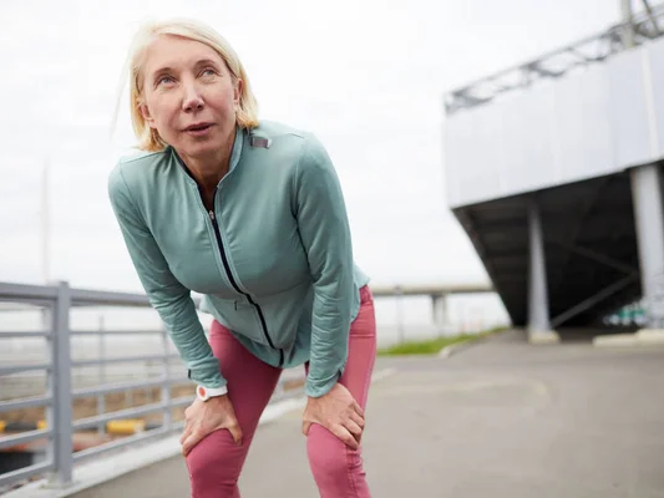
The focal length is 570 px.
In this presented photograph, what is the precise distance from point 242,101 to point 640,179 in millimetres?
15047

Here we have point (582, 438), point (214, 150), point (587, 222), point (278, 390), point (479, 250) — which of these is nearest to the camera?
point (214, 150)

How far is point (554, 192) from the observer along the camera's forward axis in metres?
17.7

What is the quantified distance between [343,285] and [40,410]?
38.6 ft

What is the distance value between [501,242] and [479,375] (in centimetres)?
1679

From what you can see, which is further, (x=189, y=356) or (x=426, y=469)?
(x=426, y=469)

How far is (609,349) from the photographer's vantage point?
12.0 metres

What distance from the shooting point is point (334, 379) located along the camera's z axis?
1608mm

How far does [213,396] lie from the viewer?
170cm

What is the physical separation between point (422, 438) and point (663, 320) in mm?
11345

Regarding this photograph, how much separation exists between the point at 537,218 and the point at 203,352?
18.3 m

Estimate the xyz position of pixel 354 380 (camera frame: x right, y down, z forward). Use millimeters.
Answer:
(65, 382, 1668)

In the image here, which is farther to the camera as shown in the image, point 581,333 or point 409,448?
point 581,333

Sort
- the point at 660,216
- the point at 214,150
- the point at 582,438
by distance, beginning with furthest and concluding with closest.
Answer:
the point at 660,216 → the point at 582,438 → the point at 214,150

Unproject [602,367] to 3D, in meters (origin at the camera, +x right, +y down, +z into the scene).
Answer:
(3.85, 1.69, 8.11)

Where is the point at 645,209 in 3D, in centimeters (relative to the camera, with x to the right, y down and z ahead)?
(777, -97, 1408)

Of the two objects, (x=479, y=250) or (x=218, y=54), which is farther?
(x=479, y=250)

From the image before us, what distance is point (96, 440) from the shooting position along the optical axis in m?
10.5

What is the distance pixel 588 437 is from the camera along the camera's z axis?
4.08m

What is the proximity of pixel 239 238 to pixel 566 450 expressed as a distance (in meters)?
3.21

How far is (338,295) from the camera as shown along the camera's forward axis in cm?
154

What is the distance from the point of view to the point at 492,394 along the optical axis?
638cm

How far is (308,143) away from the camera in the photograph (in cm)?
146
